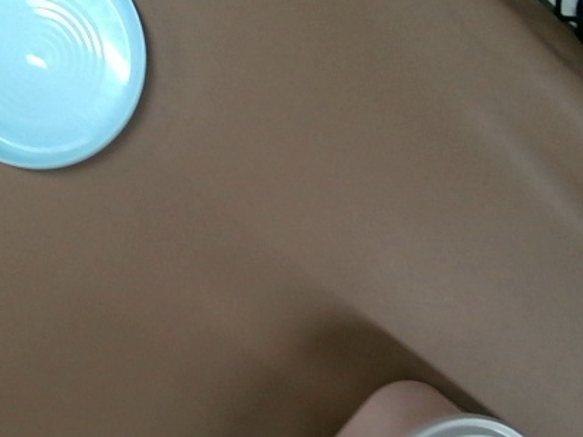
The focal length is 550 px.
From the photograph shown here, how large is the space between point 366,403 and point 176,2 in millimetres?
402

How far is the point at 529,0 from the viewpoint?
0.513m

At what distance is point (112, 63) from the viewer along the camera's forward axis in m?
0.464

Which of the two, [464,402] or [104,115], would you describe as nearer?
[104,115]

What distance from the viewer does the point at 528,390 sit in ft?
1.838

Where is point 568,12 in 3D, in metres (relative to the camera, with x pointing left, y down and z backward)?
(-0.239, -0.178, -0.519)

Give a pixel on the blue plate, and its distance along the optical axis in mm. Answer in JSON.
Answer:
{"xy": [31, 48], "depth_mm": 455}

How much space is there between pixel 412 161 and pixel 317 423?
0.879ft

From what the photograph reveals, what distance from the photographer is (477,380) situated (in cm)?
55.2

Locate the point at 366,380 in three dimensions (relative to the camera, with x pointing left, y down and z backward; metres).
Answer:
(-0.073, 0.159, -0.536)

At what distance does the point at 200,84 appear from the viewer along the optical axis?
48.5 centimetres

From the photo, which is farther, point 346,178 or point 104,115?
point 346,178

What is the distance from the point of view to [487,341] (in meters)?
0.549

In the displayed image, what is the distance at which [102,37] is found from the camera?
461mm

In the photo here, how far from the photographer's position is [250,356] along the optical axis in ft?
1.696

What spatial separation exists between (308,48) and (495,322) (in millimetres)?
314

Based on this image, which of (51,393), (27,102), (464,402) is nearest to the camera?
(27,102)

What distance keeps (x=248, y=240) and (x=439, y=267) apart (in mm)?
183
